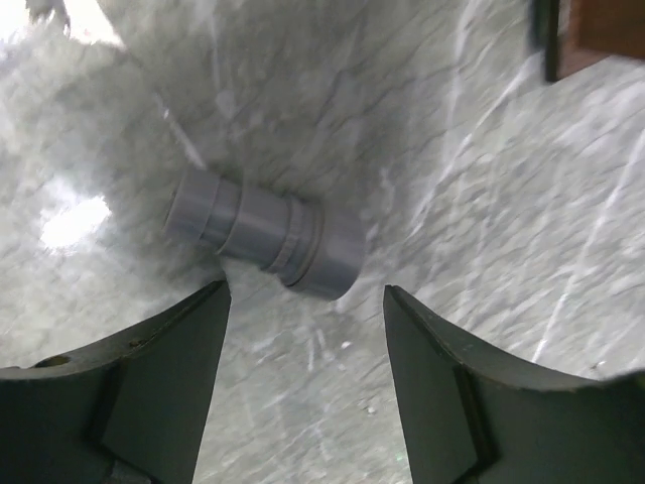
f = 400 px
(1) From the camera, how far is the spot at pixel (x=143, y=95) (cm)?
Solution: 10.6cm
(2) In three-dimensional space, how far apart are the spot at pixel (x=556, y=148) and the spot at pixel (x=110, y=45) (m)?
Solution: 0.166m
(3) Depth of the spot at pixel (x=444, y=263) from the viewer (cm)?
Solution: 18.4cm
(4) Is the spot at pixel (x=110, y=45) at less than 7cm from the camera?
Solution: nope
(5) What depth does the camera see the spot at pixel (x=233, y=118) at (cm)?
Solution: 11.7cm
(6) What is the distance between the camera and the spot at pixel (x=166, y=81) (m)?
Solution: 0.106m
